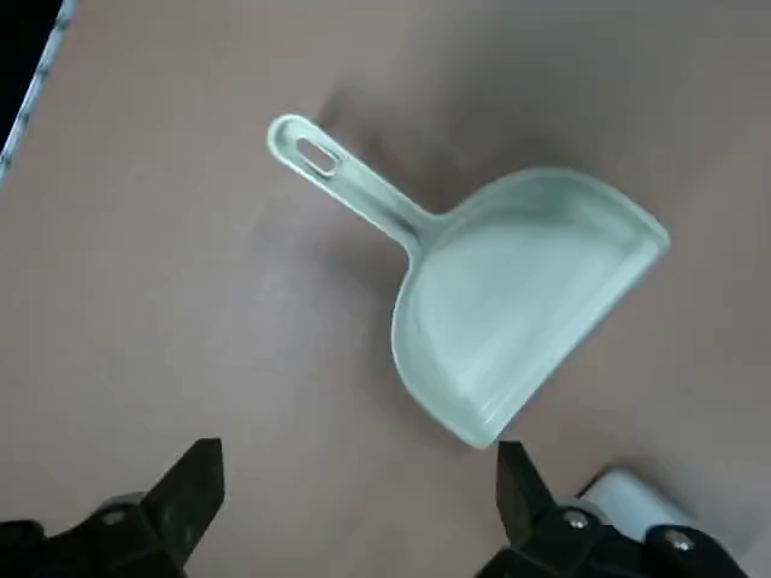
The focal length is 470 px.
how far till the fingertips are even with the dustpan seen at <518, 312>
About 0.252 m, forward only.
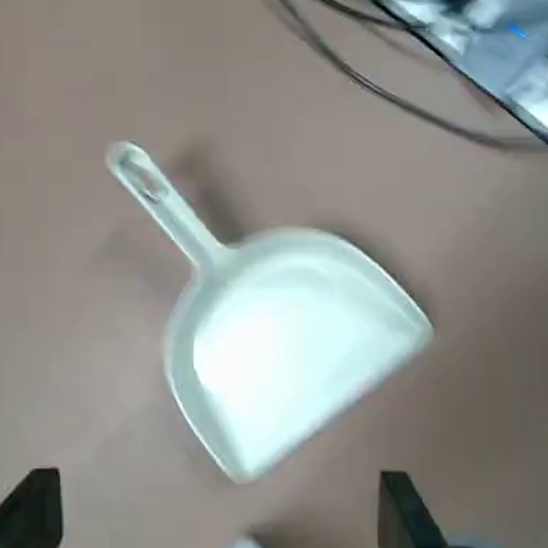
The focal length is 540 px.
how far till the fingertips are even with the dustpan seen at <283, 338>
About 0.364 m, forward only.
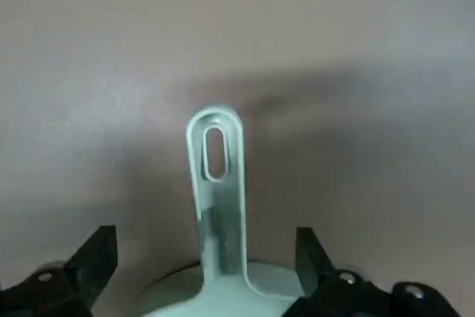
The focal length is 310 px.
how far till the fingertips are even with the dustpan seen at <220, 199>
About 0.037 m, forward only.
